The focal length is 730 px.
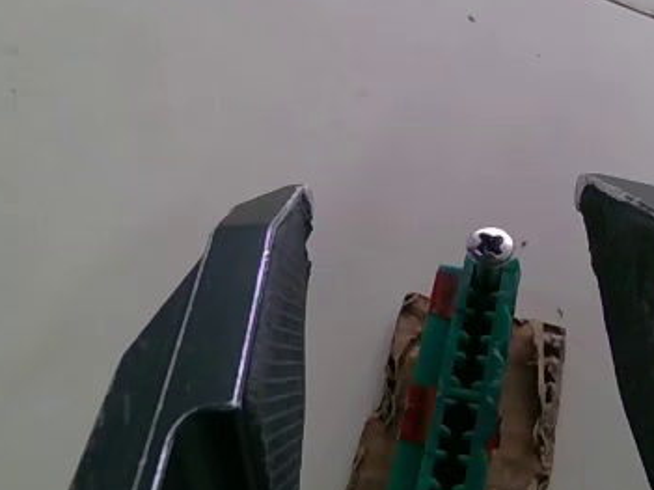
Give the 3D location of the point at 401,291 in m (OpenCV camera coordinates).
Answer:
(0.012, 0.007, 0.113)

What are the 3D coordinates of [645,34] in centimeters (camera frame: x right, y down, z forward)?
(6.5, -4.3, 14.2)

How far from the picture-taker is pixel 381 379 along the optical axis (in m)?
0.11

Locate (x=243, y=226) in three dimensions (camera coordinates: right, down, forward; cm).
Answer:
(-0.9, -0.2, 8.1)

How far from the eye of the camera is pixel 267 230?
80mm

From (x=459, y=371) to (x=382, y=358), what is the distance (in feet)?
0.06

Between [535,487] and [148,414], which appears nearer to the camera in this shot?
[148,414]

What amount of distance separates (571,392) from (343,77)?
0.244 ft

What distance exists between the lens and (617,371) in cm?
8.5

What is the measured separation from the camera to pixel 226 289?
0.07 metres

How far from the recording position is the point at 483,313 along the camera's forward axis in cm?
9.7

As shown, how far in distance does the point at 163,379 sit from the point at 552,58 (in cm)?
10.8

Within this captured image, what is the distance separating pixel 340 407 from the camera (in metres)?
0.11

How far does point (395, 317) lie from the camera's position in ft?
0.37

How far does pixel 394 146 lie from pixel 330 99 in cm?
1.9

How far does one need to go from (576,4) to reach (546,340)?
0.08 m

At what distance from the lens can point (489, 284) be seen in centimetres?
9.8

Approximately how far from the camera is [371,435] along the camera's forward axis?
4.12 inches
